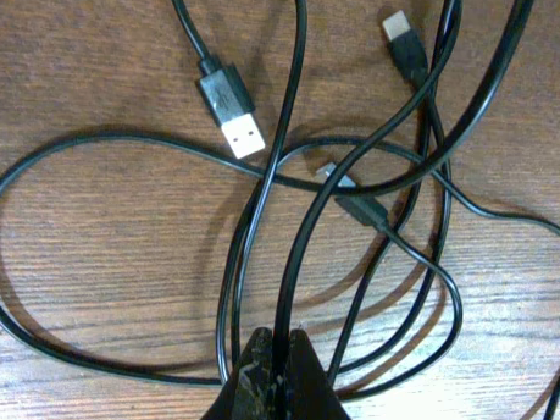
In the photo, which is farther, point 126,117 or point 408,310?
point 408,310

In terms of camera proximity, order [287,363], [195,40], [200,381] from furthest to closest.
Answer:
[200,381], [195,40], [287,363]

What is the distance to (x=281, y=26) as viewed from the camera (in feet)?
0.46

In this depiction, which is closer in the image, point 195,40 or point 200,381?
point 195,40

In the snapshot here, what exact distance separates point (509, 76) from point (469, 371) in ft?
0.43

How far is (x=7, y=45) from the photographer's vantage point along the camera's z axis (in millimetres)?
128

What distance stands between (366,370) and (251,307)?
0.06 meters

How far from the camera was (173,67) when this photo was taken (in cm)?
13.7

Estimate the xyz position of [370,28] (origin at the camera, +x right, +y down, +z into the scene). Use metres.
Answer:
(0.033, -0.067, 0.145)

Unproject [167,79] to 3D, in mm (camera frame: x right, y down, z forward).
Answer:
(-39, -45, 137)

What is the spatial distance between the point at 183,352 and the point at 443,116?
0.455 ft

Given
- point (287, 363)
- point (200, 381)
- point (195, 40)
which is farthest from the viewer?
point (200, 381)

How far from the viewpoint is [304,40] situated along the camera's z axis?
0.14 metres

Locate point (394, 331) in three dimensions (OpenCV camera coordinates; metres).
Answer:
(0.050, 0.053, 0.170)

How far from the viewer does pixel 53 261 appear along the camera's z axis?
0.468 feet

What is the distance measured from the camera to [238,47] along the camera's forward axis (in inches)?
5.47

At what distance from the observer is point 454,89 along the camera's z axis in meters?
0.15

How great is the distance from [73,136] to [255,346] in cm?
10.0

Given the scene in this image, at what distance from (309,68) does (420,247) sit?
0.280 feet

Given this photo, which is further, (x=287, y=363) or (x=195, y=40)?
(x=195, y=40)

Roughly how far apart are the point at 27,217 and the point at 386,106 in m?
0.14

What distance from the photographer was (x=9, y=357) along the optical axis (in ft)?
0.48

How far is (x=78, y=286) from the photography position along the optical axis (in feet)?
0.48
